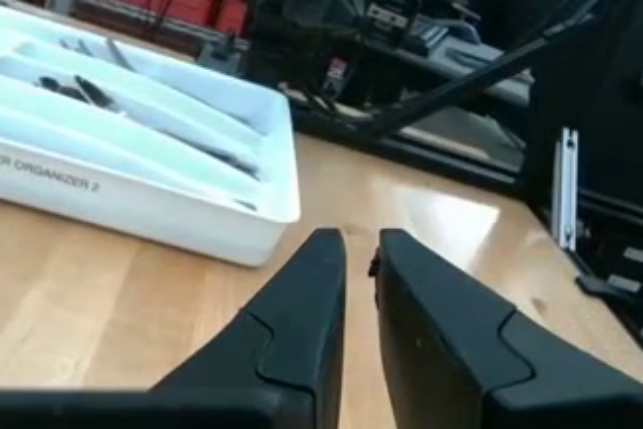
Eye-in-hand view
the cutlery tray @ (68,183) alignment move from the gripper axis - Left 0.169 metres; down 0.113 metres
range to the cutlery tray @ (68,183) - 0.418 metres
